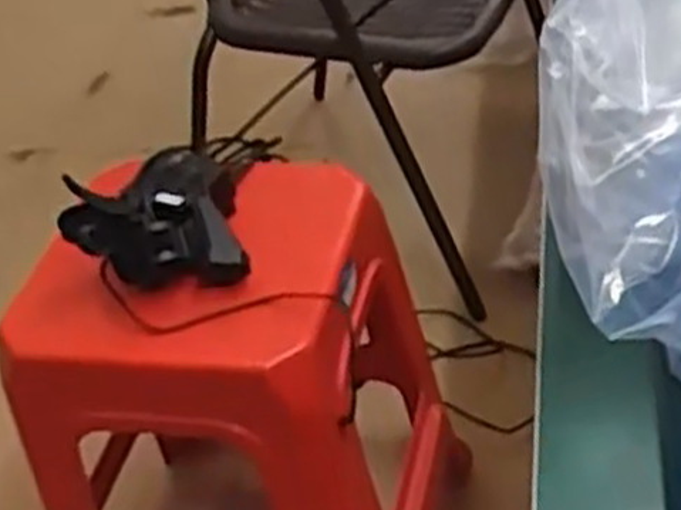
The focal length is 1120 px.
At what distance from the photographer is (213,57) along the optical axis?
1748mm

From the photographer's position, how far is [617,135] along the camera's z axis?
50.2 cm

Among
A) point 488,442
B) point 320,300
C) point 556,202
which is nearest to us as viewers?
point 556,202

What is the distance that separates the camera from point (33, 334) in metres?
1.008

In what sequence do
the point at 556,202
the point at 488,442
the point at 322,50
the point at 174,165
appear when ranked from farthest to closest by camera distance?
1. the point at 322,50
2. the point at 488,442
3. the point at 174,165
4. the point at 556,202

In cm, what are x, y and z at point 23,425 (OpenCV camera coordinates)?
(-29.0, 15.8, 105.8)

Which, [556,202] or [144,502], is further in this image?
[144,502]

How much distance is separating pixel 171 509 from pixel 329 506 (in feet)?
1.713

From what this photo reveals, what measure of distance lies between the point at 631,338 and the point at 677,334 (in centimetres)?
2.1

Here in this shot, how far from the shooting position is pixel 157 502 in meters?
1.529

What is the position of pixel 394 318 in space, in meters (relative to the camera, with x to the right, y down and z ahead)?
(0.059, 0.070, 1.224)

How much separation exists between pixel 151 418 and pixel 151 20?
1.905m

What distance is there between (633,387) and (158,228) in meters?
0.596

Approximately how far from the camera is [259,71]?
68.32 inches

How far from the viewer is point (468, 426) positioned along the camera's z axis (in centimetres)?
142.0

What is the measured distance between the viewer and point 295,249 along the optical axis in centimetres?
117.6

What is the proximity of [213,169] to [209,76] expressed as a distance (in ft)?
2.314

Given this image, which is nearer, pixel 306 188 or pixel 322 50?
pixel 306 188

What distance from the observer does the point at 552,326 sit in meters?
0.501

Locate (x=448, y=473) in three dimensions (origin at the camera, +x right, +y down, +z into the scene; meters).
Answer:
(0.135, 0.277, 1.399)

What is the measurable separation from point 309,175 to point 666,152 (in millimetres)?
671

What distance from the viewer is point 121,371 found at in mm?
990

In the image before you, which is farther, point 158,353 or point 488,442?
point 488,442
